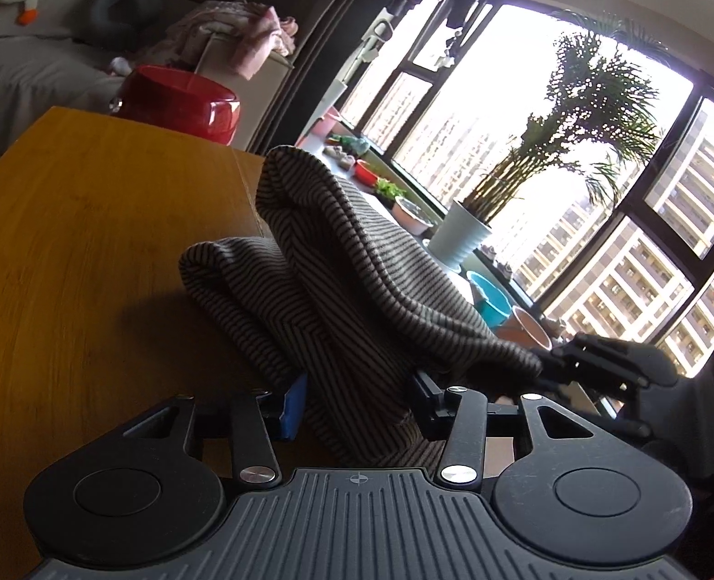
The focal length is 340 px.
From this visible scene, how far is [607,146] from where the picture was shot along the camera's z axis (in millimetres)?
1550

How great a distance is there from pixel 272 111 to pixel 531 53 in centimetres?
238.1

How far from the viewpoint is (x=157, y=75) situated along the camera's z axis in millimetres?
431

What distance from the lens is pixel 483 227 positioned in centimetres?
191.1

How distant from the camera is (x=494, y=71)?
2.287 metres

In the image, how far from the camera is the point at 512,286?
2050 millimetres

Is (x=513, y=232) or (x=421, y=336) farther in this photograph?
(x=513, y=232)

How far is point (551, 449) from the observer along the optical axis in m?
0.062

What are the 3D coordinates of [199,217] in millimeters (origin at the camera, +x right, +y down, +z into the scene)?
(-132, -61, 263)

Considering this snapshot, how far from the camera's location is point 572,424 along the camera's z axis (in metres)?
0.073

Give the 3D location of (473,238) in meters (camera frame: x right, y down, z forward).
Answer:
(0.711, -0.314, 1.986)

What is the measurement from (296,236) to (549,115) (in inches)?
88.42

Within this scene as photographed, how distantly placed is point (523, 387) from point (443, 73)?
3.291 metres

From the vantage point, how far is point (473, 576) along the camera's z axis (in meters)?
0.036

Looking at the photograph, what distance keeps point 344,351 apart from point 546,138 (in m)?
2.155

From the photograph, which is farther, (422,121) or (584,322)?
(422,121)

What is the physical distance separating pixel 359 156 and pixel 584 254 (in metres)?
2.266

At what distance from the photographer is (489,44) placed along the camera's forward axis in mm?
2304

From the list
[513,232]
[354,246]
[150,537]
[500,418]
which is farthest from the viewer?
[513,232]

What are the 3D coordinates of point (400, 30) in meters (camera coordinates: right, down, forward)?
(0.503, -3.024, 3.119)

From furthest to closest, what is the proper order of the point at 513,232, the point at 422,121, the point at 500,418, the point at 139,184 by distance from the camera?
1. the point at 422,121
2. the point at 513,232
3. the point at 139,184
4. the point at 500,418

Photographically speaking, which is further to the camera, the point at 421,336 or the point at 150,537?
the point at 421,336

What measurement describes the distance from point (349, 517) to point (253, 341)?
0.417 ft
